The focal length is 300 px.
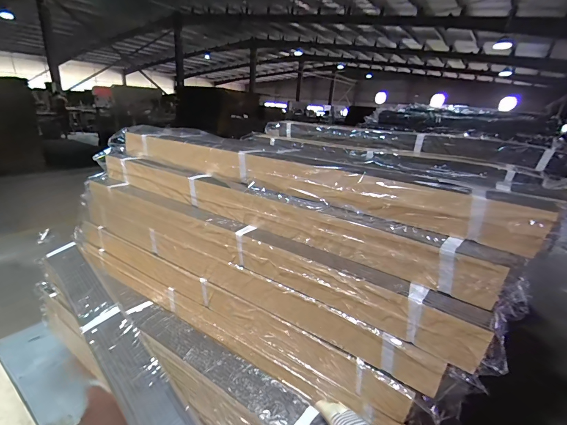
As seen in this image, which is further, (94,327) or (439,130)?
(439,130)

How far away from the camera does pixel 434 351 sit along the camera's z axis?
0.411 metres

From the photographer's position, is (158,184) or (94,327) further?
(158,184)

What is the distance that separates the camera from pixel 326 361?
517 mm

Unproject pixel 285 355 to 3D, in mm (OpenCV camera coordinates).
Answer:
(4, 275, 571)

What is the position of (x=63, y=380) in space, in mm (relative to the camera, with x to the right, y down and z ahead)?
(-697, 532, 910)

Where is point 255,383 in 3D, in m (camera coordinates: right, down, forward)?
(-0.055, 0.337, 0.578)

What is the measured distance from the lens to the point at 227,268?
611 millimetres

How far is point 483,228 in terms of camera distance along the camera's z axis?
0.444 metres

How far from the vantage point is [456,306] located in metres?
0.432

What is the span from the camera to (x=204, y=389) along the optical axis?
0.586 metres

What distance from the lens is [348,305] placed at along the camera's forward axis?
476mm

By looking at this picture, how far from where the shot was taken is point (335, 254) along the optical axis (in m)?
0.526

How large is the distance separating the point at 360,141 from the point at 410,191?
2.481ft

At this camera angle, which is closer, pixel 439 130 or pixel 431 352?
pixel 431 352

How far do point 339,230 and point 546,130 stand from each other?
6.873ft

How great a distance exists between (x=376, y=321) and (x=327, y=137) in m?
0.931

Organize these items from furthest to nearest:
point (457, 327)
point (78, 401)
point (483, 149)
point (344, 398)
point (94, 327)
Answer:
point (483, 149) → point (78, 401) → point (94, 327) → point (344, 398) → point (457, 327)

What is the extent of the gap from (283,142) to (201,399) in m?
0.956

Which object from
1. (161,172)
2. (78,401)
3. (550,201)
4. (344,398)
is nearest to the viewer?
(550,201)

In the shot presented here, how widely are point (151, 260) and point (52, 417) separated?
0.541m

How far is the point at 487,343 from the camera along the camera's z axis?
1.211ft

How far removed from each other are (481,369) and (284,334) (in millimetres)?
309
